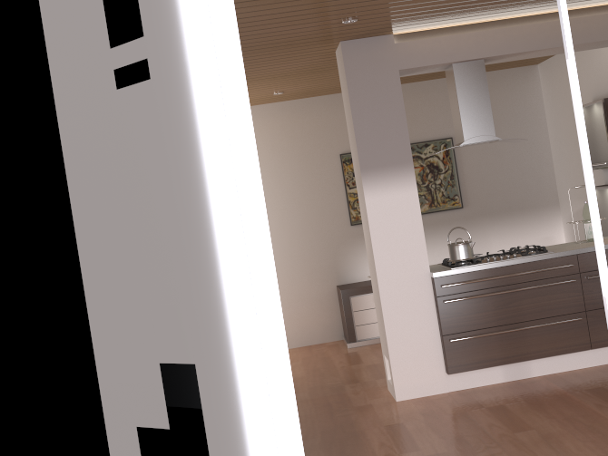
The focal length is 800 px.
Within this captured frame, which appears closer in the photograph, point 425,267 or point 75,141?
point 75,141

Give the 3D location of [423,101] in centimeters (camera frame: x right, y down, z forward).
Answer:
(133, -141, 890)

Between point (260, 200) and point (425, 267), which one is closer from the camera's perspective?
point (260, 200)

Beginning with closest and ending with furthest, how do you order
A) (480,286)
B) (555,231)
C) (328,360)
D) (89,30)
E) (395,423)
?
1. (89,30)
2. (395,423)
3. (480,286)
4. (328,360)
5. (555,231)

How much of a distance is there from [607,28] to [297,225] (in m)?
4.00

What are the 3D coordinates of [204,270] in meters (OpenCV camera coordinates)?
(-0.30, 0.13, 2.46)

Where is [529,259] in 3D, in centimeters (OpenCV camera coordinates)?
(167, 24, 593)

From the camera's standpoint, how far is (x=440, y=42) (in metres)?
5.94

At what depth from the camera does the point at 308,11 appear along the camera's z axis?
482 cm

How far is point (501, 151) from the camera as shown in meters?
8.96

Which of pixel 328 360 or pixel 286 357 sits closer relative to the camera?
pixel 286 357

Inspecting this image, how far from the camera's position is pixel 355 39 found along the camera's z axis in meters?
5.91

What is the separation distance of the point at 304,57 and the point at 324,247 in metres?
3.00

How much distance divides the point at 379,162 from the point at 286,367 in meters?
3.61

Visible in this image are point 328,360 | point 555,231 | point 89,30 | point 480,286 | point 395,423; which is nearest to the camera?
point 89,30

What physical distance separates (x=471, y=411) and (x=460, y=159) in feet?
13.4

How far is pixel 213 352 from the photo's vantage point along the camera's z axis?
2.46 meters

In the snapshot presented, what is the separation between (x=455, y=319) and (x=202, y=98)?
390 cm

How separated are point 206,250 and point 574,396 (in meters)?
3.76

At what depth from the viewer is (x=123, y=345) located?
2447 mm

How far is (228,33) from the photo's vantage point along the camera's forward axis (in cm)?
247

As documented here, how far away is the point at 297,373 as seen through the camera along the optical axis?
7524mm

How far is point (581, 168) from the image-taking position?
8227 mm
